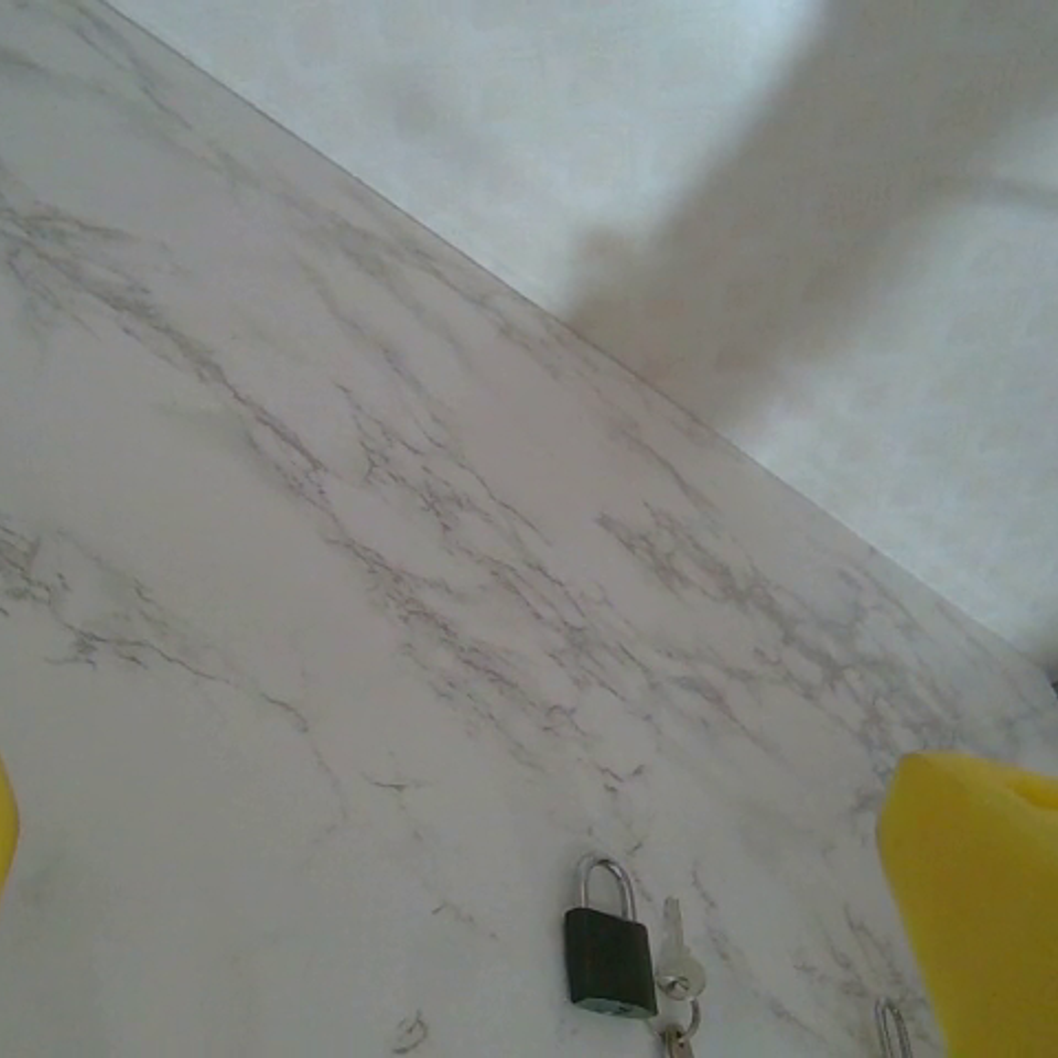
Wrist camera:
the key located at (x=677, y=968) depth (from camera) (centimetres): 30.7
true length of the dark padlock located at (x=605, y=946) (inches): 2.1
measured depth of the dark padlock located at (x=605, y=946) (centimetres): 27.8
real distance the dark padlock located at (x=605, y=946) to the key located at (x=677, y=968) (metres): 0.048
